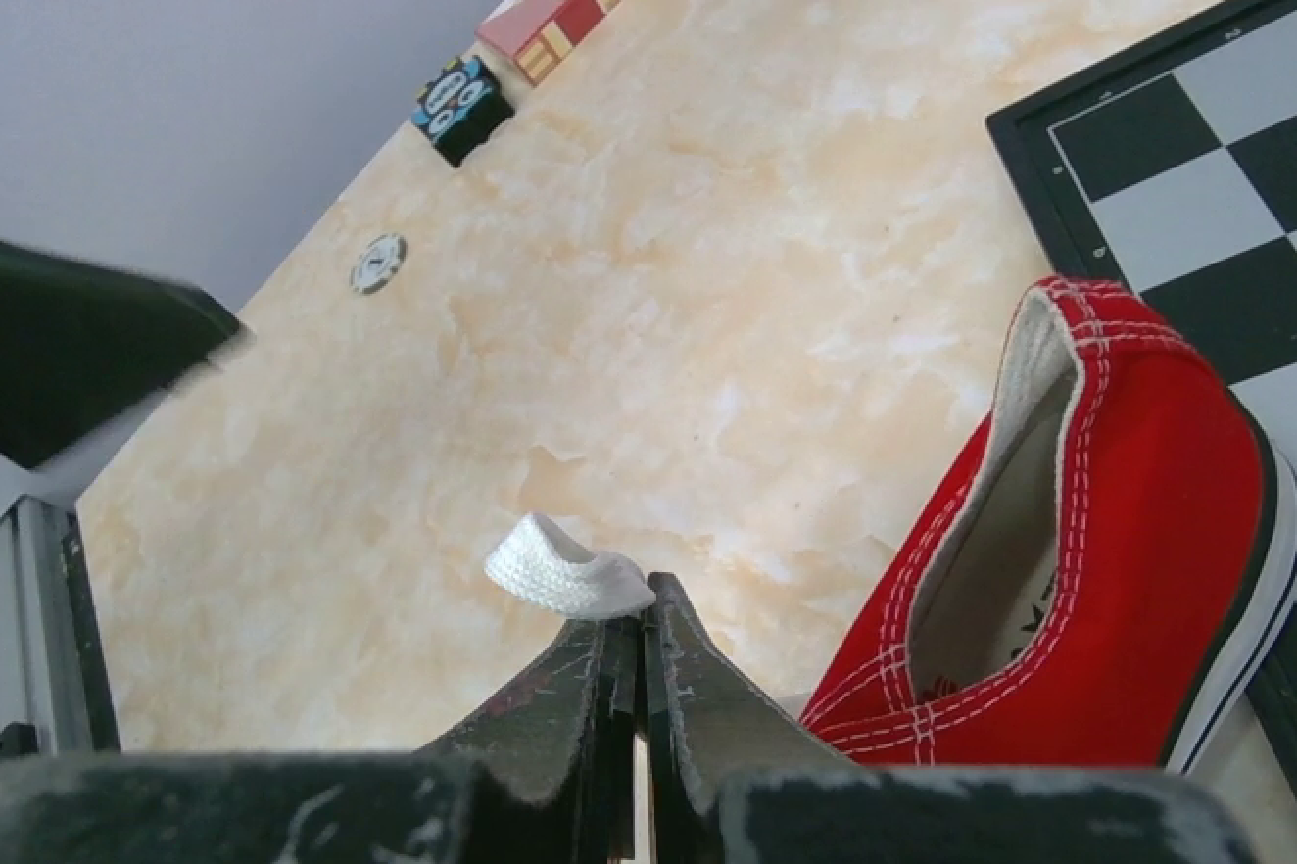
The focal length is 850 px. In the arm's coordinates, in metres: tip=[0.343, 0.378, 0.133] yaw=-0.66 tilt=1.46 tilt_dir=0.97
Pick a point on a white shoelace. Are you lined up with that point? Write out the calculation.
White shoelace: pixel (584, 584)
Where the gripper would land if lowered straight down: (849, 748)
Error right in the picture ~ 0.011 m, ignoring height (the point only appears left of the landing spot because of the viewpoint)
Error up in the picture ~ -0.016 m, ignoring height (the point only appears above the landing spot because of the viewpoint)
Picture right, in the arm's axes = (cos(yaw), sin(yaw)) = (cos(-0.66), sin(-0.66)) = (0.790, -0.613)
Picture up, in the arm's axes = (-sin(yaw), cos(yaw)) = (0.613, 0.790)
Move = error right * picture right + error up * picture up = 0.011 * (0.790, -0.613) + (-0.016) * (0.613, 0.790) = (-0.001, -0.019) m
Goal = tip + move = (0.343, 0.378) + (-0.001, -0.019) = (0.342, 0.359) m
Distance to move = sqrt((-0.001)**2 + (-0.019)**2) = 0.019 m
Lined up (within 0.02 m)? 0.019 < 0.02, so yes
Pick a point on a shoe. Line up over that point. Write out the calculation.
Shoe: pixel (1062, 633)
Where the gripper would land if lowered straight down: (849, 748)
Error right in the picture ~ 0.063 m
Error up in the picture ~ -0.005 m, ignoring height (the point only appears above the landing spot because of the viewpoint)
Picture right, in the arm's axes = (cos(yaw), sin(yaw)) = (cos(-0.66), sin(-0.66)) = (0.790, -0.613)
Picture up, in the arm's axes = (-sin(yaw), cos(yaw)) = (0.613, 0.790)
Move = error right * picture right + error up * picture up = 0.063 * (0.790, -0.613) + (-0.005) * (0.613, 0.790) = (0.047, -0.043) m
Goal = tip + move = (0.343, 0.378) + (0.047, -0.043) = (0.390, 0.335) m
Distance to move = sqrt(0.047**2 + (-0.043)**2) = 0.064 m
Lined up before the move (within 0.02 m)? 0.064 >= 0.02, so no
